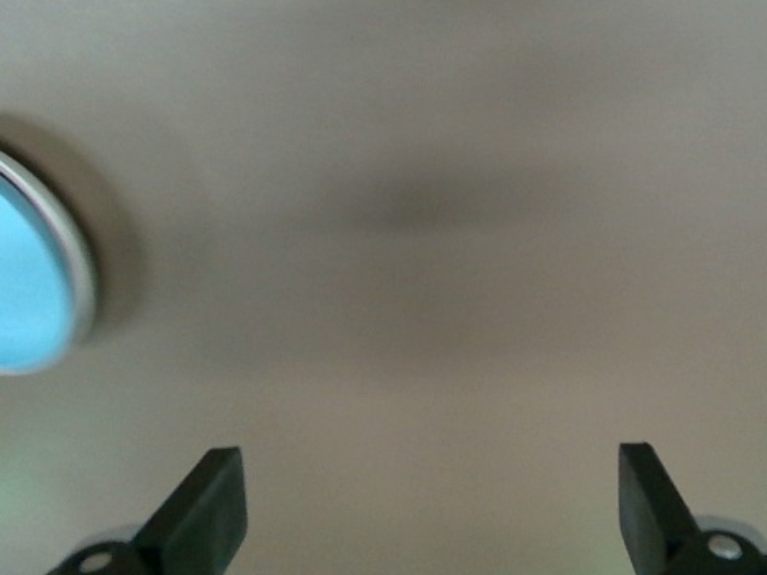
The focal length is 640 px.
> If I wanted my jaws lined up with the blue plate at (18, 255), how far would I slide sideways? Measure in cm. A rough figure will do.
32 centimeters left.
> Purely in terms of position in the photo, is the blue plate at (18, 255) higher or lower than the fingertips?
Higher.
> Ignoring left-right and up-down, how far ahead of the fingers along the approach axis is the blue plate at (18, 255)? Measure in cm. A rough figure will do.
Roughly 29 centimeters.
